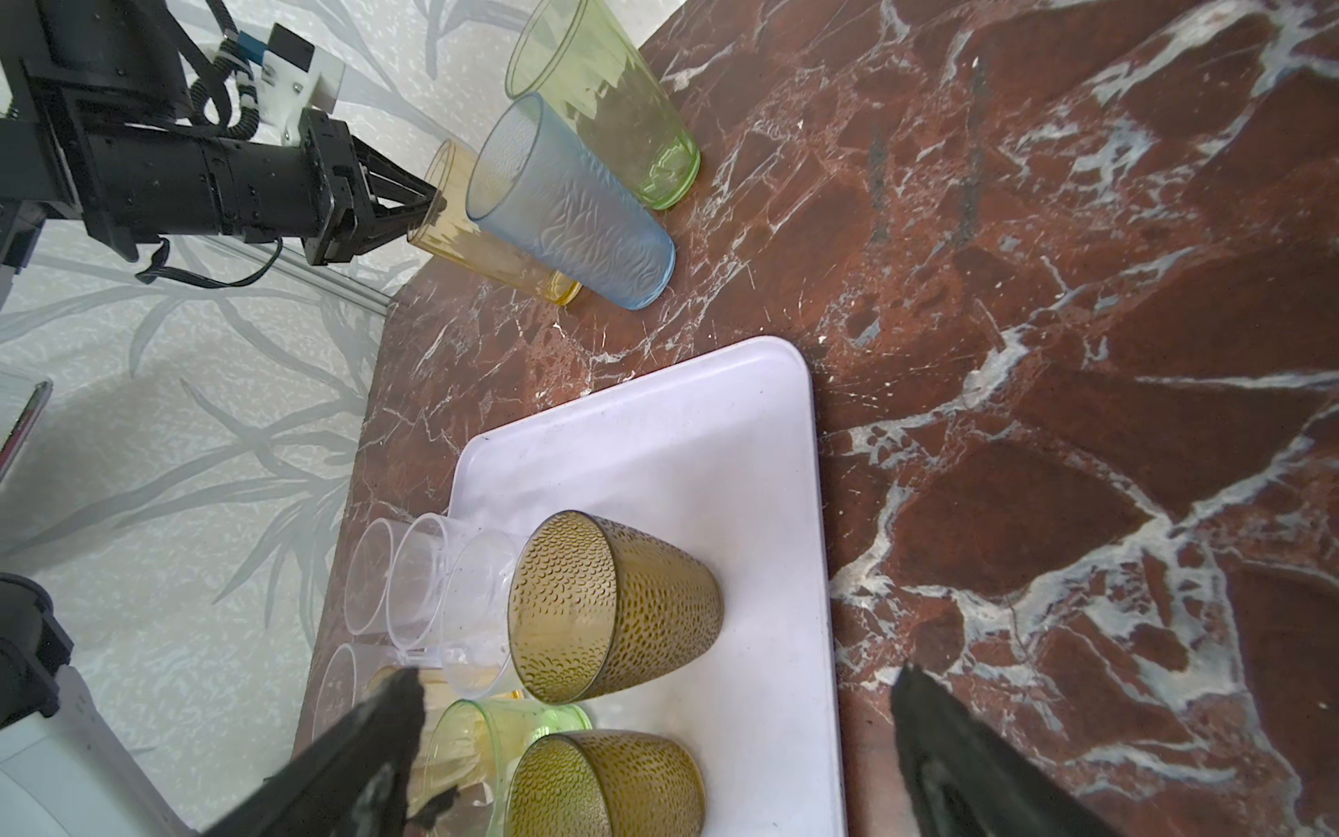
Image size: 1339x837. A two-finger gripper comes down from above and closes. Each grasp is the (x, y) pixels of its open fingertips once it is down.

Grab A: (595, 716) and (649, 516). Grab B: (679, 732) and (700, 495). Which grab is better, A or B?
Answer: A

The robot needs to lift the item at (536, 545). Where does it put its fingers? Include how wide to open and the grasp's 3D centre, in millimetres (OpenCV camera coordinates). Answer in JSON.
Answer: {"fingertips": [[598, 713], [612, 507]], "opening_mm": 90, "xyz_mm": [-23, 85, 235]}

